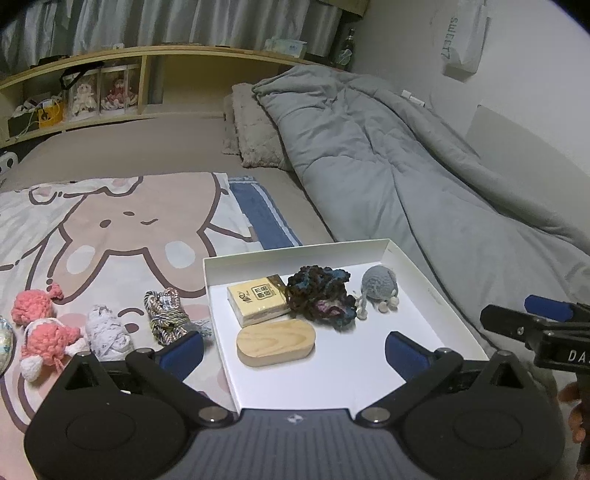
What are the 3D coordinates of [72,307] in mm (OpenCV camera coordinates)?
(-295, 49, 277)

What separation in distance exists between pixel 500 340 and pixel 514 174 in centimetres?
64.5

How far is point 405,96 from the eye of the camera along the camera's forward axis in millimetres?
759

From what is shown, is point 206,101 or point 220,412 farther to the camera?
point 206,101

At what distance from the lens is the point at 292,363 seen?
1.011ft

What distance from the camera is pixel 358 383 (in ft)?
0.994

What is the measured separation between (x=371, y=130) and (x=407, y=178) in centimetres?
21.7

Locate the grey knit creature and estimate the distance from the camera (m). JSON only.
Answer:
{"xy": [377, 284], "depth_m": 0.382}

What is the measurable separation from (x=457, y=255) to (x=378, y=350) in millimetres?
201

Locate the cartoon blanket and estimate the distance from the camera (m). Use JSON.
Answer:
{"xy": [110, 229], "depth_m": 0.395}

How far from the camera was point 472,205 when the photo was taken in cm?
46.7

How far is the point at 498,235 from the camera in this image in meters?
0.401

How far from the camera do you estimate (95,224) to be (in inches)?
15.49

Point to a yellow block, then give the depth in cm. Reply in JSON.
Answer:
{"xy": [256, 301], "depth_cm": 33.3}

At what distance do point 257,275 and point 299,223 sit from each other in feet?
0.716

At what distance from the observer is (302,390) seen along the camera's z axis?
0.284 metres

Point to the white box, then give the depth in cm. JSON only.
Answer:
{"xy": [368, 357], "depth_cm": 33.3}

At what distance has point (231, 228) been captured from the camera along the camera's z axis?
0.456 meters

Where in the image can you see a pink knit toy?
[40,325]

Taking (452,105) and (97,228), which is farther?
(452,105)

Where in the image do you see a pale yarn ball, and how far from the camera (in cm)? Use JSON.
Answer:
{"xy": [107, 332], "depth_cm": 24.2}

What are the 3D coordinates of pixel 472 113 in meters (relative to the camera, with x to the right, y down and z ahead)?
(0.628, -0.555, 0.705)

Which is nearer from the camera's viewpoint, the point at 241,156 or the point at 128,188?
the point at 128,188
